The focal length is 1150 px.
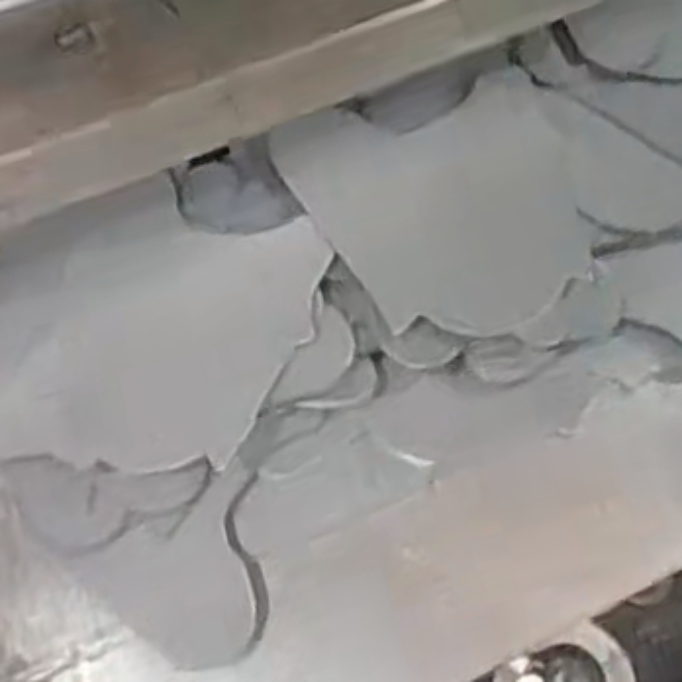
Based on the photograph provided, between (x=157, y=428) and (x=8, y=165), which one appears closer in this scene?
(x=8, y=165)

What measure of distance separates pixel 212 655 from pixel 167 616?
0.026 meters

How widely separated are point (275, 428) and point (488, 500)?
0.106 metres

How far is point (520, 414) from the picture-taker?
55.7 centimetres

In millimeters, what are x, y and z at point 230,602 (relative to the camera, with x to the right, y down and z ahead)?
(-47, 113, 543)

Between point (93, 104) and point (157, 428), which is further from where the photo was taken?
point (157, 428)

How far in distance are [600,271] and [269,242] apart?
16.0 centimetres

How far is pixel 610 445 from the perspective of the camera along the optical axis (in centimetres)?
55.7

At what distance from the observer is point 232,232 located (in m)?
0.568

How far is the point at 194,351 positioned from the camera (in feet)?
1.833

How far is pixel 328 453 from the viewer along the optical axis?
55.5 centimetres

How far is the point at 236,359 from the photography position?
1.831 feet

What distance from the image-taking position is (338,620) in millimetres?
548

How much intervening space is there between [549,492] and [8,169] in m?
0.284

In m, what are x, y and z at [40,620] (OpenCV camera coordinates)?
(-0.129, 0.119, 0.548)

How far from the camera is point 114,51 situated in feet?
1.535

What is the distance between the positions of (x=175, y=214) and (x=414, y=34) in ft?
0.489

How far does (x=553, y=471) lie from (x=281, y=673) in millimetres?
151

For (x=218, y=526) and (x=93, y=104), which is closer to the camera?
(x=93, y=104)

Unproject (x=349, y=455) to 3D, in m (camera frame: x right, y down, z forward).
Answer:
(0.005, 0.052, 0.556)

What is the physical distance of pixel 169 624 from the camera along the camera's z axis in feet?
1.765
